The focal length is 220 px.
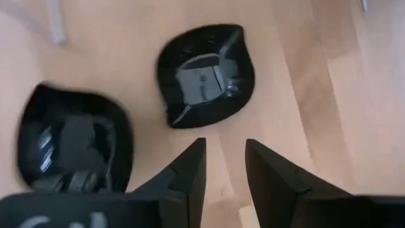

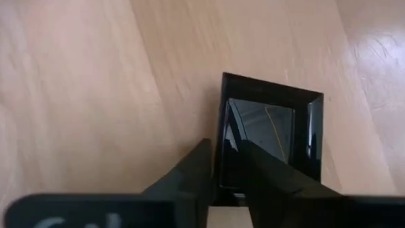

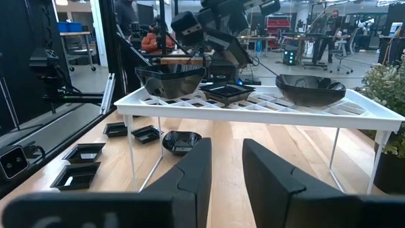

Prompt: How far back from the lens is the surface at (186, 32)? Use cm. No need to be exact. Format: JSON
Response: {"estimate_cm": 40}

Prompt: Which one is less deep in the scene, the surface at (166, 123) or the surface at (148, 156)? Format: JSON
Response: {"estimate": "surface at (148, 156)"}

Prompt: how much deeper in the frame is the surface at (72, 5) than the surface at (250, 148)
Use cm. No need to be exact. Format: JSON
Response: {"estimate_cm": 347}

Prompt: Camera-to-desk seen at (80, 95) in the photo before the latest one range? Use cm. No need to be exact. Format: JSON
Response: {"estimate_cm": 11}

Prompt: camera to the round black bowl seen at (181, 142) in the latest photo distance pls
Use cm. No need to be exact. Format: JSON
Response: {"estimate_cm": 46}

